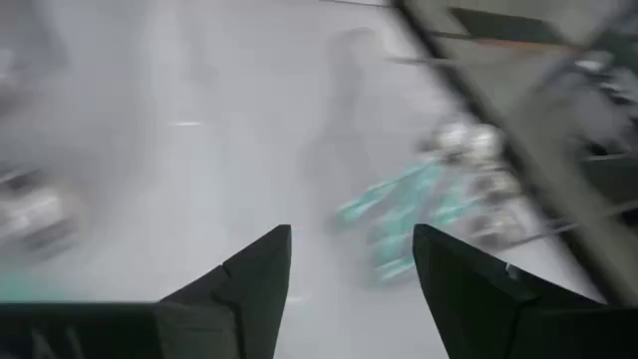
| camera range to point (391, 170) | 31.3 cm |
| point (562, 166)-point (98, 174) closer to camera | point (98, 174) |
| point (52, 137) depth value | 22.5 cm |
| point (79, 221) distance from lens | 20.2 cm |
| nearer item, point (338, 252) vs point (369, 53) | point (338, 252) |
